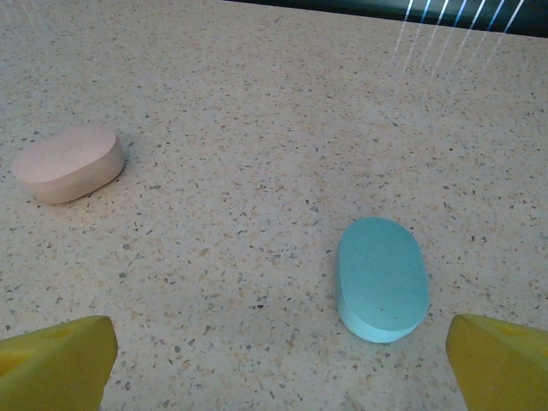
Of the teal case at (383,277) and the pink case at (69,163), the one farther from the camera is the pink case.
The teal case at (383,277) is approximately 4.2 cm in width.
